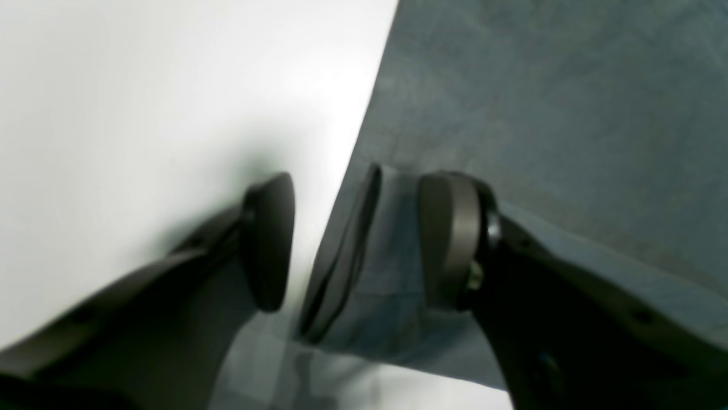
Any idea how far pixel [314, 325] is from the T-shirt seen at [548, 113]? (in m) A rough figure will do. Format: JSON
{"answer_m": 0.15}
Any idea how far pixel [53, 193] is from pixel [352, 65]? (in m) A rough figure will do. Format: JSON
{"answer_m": 0.14}
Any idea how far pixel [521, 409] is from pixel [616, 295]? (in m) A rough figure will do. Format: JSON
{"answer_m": 0.04}
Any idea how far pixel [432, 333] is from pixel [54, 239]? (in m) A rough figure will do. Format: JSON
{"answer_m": 0.17}
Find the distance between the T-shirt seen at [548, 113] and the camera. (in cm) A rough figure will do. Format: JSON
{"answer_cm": 16}
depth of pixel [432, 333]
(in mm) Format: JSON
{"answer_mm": 150}
